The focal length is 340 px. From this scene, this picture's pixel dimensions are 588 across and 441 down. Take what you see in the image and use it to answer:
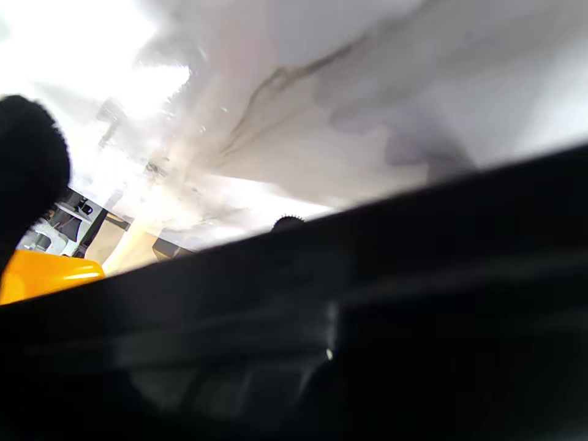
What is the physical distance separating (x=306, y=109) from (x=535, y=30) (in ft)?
0.217

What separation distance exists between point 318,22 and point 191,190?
21.9 cm

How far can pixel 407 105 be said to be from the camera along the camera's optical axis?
0.327 feet

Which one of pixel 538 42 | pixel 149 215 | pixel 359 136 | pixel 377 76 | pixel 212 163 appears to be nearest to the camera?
pixel 538 42

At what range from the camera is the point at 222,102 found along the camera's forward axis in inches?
5.49

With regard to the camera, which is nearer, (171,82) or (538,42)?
(538,42)

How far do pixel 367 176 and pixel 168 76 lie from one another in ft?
0.311

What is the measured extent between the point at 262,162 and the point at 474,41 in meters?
0.114

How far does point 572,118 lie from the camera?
0.273 feet

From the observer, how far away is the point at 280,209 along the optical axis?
0.228 metres

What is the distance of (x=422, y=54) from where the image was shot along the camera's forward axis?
84mm

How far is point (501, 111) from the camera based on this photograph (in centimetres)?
8.9

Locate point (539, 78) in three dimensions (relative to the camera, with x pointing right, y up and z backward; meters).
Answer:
(0.052, 0.030, -0.078)

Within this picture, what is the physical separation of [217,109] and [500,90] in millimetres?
104

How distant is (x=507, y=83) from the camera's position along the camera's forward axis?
0.268ft

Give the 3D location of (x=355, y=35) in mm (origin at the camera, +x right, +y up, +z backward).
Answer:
(15, 46, -86)

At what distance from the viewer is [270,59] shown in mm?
106

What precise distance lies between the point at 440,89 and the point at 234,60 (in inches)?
2.56

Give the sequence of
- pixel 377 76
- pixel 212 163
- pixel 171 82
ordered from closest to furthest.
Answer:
1. pixel 377 76
2. pixel 171 82
3. pixel 212 163

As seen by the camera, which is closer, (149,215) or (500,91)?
(500,91)

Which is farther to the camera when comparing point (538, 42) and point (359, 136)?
point (359, 136)

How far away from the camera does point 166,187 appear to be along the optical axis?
31.3 centimetres

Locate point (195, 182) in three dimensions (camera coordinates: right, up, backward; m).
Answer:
(-0.079, 0.030, -0.259)
